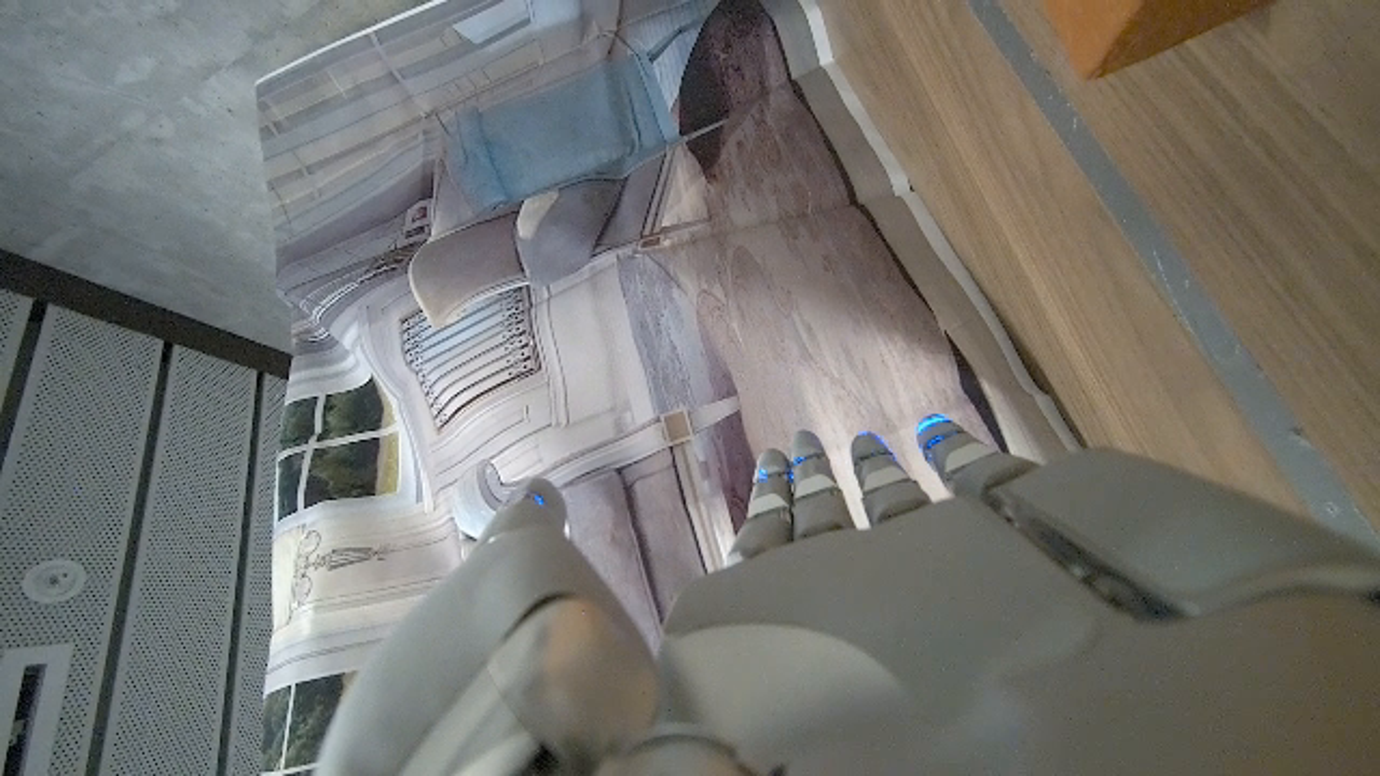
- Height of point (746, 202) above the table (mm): 156
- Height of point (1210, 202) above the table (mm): 0
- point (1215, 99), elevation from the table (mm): 0
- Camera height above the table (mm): 161
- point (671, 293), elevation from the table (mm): 246
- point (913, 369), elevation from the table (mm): 79
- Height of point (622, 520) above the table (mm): 343
